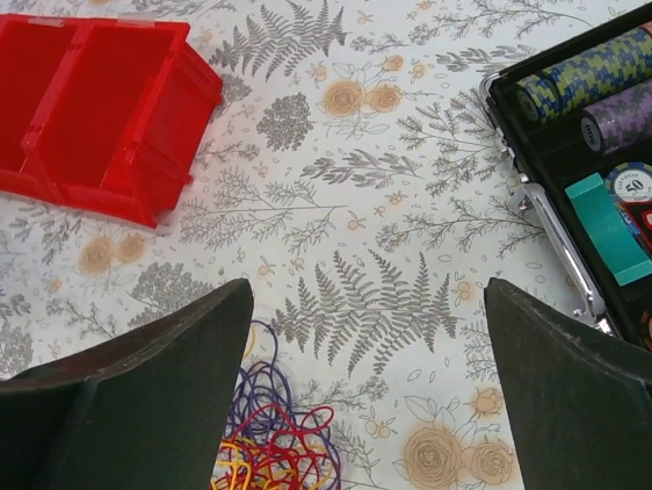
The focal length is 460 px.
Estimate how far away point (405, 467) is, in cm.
32.2
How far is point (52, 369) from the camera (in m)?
0.076
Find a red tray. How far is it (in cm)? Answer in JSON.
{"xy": [111, 99], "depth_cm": 46.9}
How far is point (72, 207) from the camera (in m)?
0.437
